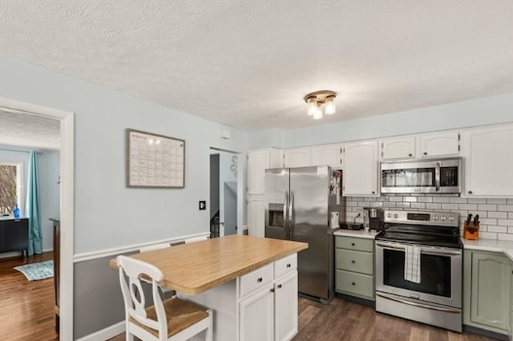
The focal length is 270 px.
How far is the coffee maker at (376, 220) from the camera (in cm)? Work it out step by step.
Opposite edges: (375, 206), (375, 231)
True size: about 32.4 cm
Size in the image = 231 - 206 = 25 px
Distance from the camera = focal length * true size / size in the image = 270 * 32.4 / 25 = 349.9 cm
